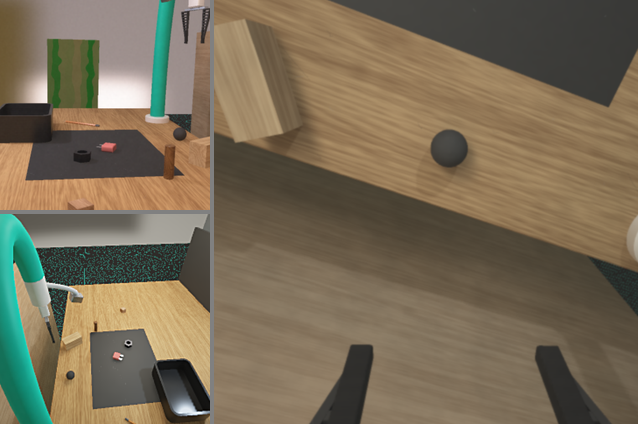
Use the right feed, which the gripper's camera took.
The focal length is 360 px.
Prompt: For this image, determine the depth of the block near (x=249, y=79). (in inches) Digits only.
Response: 12.7

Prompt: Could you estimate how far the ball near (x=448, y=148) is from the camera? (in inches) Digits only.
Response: 14.0

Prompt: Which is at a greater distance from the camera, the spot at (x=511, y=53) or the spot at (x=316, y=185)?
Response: spot at (x=316, y=185)

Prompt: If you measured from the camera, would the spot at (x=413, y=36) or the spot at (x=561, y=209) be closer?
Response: spot at (x=413, y=36)

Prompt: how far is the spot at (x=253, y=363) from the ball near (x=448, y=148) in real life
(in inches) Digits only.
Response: 12.2

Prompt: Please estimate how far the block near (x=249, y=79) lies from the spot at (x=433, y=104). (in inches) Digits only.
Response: 6.9

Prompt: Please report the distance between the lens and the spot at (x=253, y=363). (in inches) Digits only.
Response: 15.4

